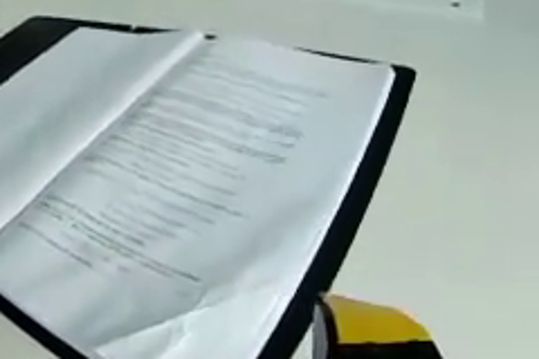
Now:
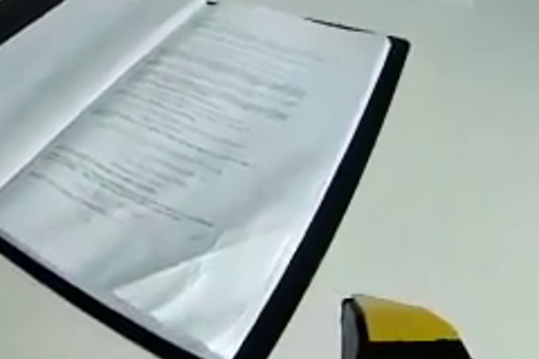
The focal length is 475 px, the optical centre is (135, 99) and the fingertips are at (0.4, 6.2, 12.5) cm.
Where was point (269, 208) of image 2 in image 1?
[261, 259]
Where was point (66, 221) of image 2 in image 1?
[54, 273]
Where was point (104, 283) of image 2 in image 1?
[91, 339]
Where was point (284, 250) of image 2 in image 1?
[274, 306]
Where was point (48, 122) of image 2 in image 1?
[40, 168]
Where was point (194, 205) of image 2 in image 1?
[183, 258]
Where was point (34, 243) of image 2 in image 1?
[23, 295]
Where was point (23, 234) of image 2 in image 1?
[13, 286]
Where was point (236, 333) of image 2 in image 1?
out of view
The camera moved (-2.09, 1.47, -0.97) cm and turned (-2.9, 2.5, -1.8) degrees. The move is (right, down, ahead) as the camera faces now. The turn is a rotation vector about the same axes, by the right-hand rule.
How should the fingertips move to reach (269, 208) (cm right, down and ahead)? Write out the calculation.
Match in image 1: (261, 259)
Lens distortion: significant, but it mostly cancels in the depth
Corrected for the turn = (261, 259) rotated by (2.9, -2.5, 1.8) degrees = (233, 235)
Parallax in x = 233 - 269 = -36 px
Pixels from centre = 233 - 135 = 98 px
Depth = (focal length * move right - pixels from centre * move ahead) / parallax = (475 * (-2.09) - 98 * (-0.97)) / (-36) = (-992.75 - (-95.06)) / (-36) = -897.69 / (-36) = 24.9 cm
Right of the camera: about 7.4 cm
Down from the camera: about 6.0 cm
From the fingertips = (right, down, depth) - fingertips = (7.4, 6.0, 24.9) - (0.4, 6.2, 12.5) = (7.0, -0.2, 12.4) cm
Between the fingers? no
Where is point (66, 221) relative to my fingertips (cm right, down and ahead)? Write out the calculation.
Match in image 1: (54, 273)
Lens distortion: too large to triangulate
Depth by eye: about 27.3 cm
Right of the camera: about -4.1 cm
Down from the camera: about 7.2 cm
From the fingertips = (right, down, depth) - fingertips = (-4.1, 7.2, 27.3) - (0.4, 6.2, 12.5) = (-4.5, 1.0, 14.8) cm
Between the fingers? no
